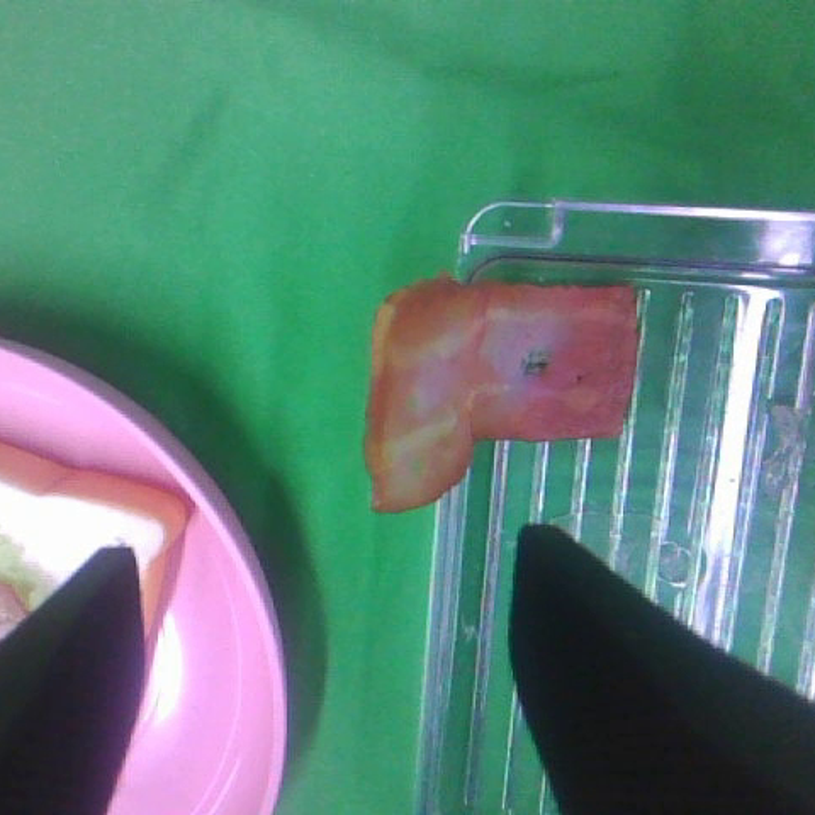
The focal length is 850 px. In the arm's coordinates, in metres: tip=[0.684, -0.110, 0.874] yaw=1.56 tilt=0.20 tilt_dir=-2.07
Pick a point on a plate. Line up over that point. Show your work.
Plate: pixel (206, 747)
Spot straight below the gripper: (379, 365)
Offset right in the image ~ -0.048 m
Offset up in the image ~ -0.122 m
Image right, in the arm's axes = (cos(yaw), sin(yaw)) = (cos(1.56), sin(1.56)) = (0.011, 1.000)
Image up, in the arm's axes = (-sin(yaw), cos(yaw)) = (-1.000, 0.011)
Move = offset right * image right + offset up * image up = -0.048 * (0.011, 1.000) + (-0.122) * (-1.000, 0.011) = (0.121, -0.049) m
Goal = tip + move = (0.684, -0.110) + (0.121, -0.049) = (0.805, -0.159) m
Length of the move = sqrt(0.121**2 + (-0.049)**2) = 0.131 m
Lined up before the move (within 0.02 m)? 0.131 >= 0.02, so no
